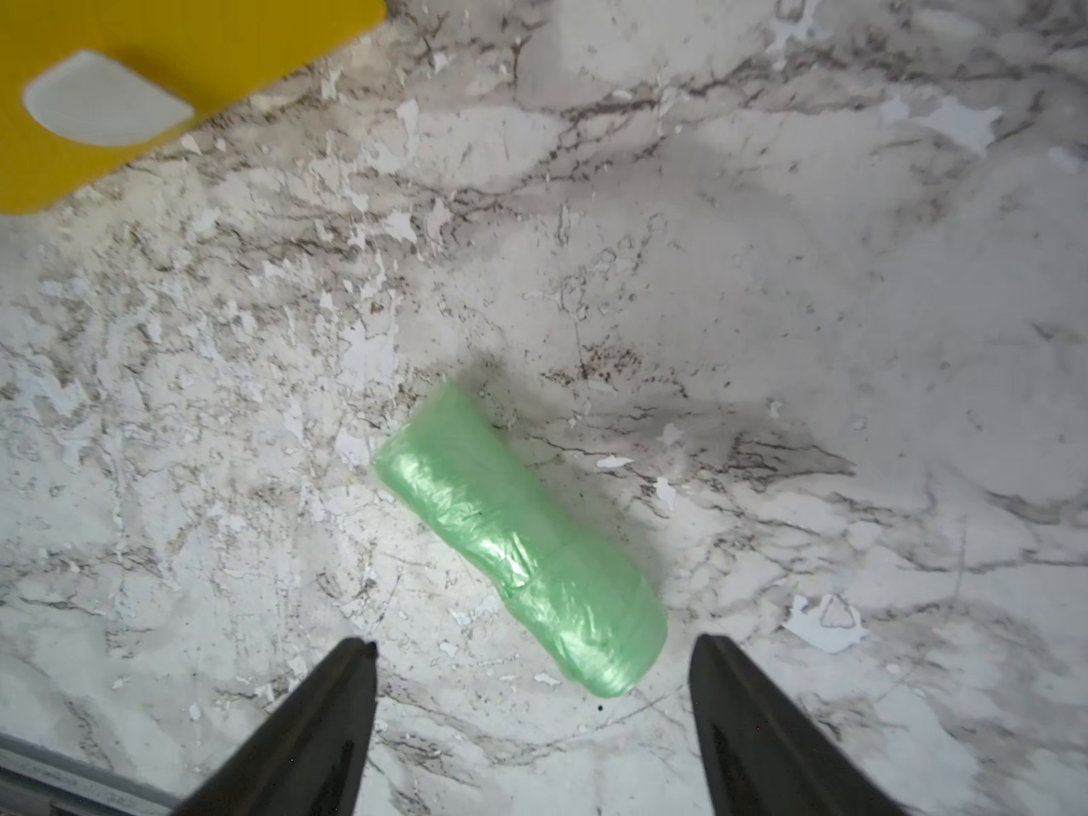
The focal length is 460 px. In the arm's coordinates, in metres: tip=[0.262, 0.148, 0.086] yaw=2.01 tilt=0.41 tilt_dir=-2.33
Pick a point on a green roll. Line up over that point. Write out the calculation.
Green roll: at (570, 587)
Spot straight below the gripper: (548, 567)
Error right in the image ≈ 0.006 m
Error up in the image ≈ -0.005 m
Image right, in the arm's axes = (cos(yaw), sin(yaw)) = (cos(2.01), sin(2.01)) = (-0.425, 0.905)
Image up, in the arm's axes = (-sin(yaw), cos(yaw)) = (-0.905, -0.425)
Move = error right · image right + error up · image up = 0.006 · (-0.425, 0.905) + (-0.005) · (-0.905, -0.425) = (0.002, 0.008) m
Target = tip + move = (0.262, 0.148) + (0.002, 0.008) = (0.264, 0.156) m
Length of the move = √(0.002² + 0.008²) = 0.008 m
Lined up already (within 0.02 m)? 0.008 < 0.02, so yes
